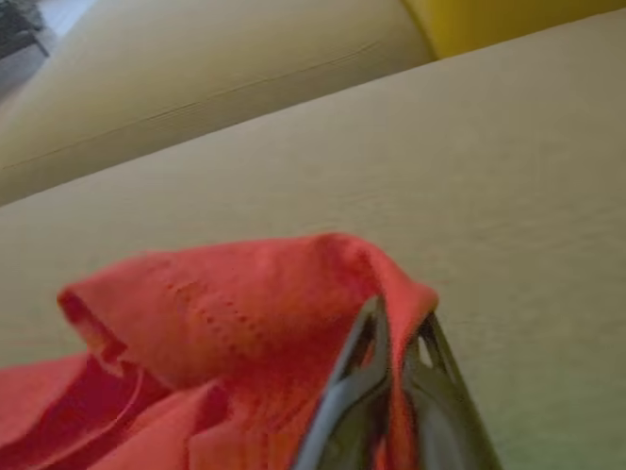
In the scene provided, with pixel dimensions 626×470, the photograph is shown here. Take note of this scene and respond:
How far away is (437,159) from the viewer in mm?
257

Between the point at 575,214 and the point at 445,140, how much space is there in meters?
0.094

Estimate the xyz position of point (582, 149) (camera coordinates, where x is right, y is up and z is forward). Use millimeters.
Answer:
(139, 44, 224)

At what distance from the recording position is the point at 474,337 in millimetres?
174

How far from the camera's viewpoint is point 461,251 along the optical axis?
20.4 centimetres

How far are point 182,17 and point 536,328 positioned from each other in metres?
0.670

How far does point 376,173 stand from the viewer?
10.48 inches

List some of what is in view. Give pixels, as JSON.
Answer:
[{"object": "raised garment", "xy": [209, 326]}]

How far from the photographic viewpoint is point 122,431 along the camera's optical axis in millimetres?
193

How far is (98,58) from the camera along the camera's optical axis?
674 millimetres

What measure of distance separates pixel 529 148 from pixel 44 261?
0.974 ft

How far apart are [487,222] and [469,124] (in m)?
0.086

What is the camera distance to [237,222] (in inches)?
10.84

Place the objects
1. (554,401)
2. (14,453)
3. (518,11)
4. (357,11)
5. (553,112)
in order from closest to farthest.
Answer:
(554,401) < (14,453) < (553,112) < (518,11) < (357,11)

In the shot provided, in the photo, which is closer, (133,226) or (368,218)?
(368,218)

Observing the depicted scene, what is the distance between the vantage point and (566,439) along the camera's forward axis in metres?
0.141

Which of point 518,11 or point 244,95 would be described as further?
point 244,95

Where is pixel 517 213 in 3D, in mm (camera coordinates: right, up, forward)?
(96, 10, 209)
